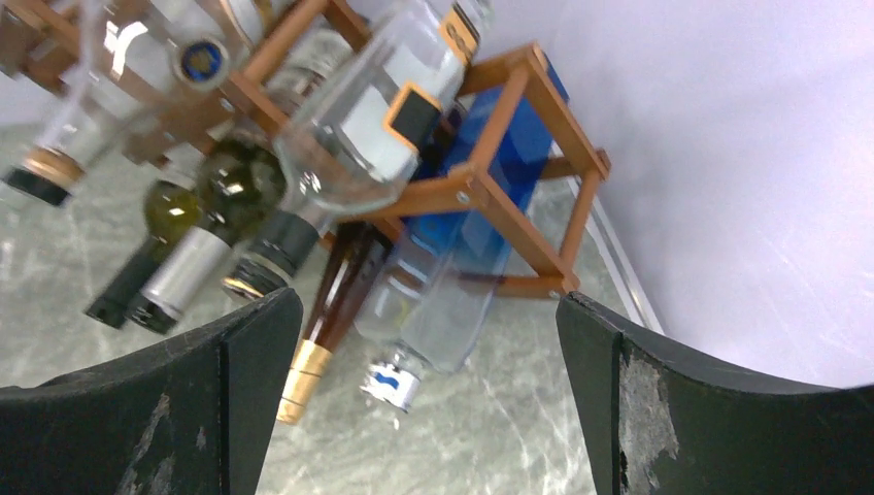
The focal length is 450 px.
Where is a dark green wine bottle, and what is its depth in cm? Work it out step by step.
Pixel: (171, 205)
Edges: (110, 326), (188, 176)
Size in the image = √((188 - 110)² + (326 - 176)²) = 169 px
True size ≈ 12.9 cm
Distance = focal length · true size / size in the image = 450 · 12.9 / 169 = 34.3 cm
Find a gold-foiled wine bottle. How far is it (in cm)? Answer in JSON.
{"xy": [362, 244], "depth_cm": 38.2}
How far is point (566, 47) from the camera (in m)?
0.589
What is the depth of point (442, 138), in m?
0.383
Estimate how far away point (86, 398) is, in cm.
6.2
